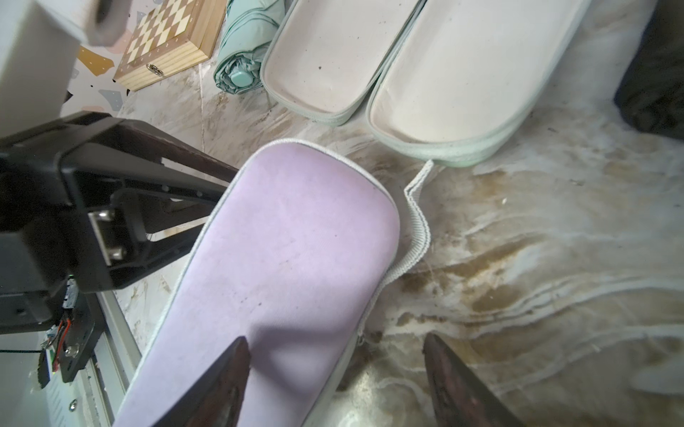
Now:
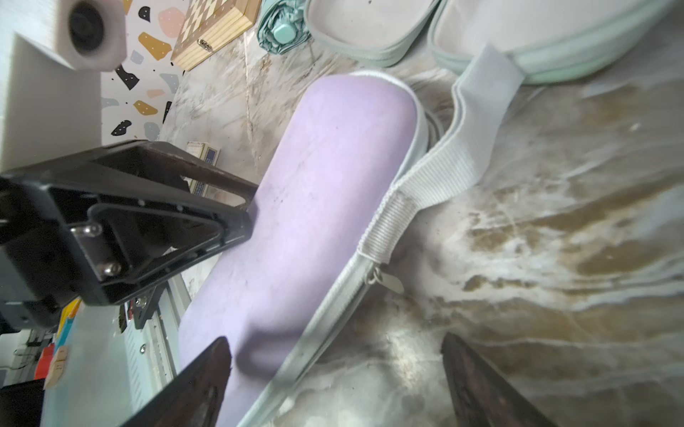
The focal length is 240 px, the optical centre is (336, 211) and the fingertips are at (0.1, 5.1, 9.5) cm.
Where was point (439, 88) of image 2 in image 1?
[376, 152]
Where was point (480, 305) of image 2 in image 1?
[409, 338]
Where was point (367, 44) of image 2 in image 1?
[317, 104]
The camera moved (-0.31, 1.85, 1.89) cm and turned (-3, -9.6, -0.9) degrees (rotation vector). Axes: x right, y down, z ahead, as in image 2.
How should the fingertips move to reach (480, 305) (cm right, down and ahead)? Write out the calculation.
In image 1: (409, 338)
Lens distortion: small
Corrected for the turn = (409, 338) rotated by (3, 9.6, 0.9) degrees = (451, 332)
Shift in x = 451 − 480 = -29 px
Pixels from centre = 451 − 336 = 115 px
Depth = (focal length × move right − pixels from centre × move ahead) / shift = (240 × (-0.31) − 115 × 1.89) / (-29) = (-74.4 − 217.35) / (-29) = -291.75 / (-29) = 10.1 cm
Right of the camera ≈ 6.1 cm
Down from the camera ≈ 3.7 cm
Offset = (right, down, depth) − fingertips = (6.1, 3.7, 10.1) − (0.1, 5.1, 9.5) = (6.0, -1.4, 0.6) cm
Between the fingers? no
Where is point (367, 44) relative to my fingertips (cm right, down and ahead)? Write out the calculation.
In image 1: (317, 104)
Lens distortion: small
Corrected for the turn = (317, 104) rotated by (3, 9.6, 0.9) degrees = (359, 88)
Shift in y = 88 − 44 = 44 px
Pixels from centre = 88 − 211 = -123 px
Depth = (focal length × move down − pixels from centre × move ahead) / shift = (240 × 1.85 − (-123) × 1.89) / 44 = (444 − (-232.47)) / 44 = 676.47 / 44 = 15.4 cm
Right of the camera ≈ 1.9 cm
Down from the camera ≈ -10.1 cm
Offset = (right, down, depth) − fingertips = (1.9, -10.1, 15.4) − (0.1, 5.1, 9.5) = (1.8, -15.2, 5.9) cm
Between the fingers? no
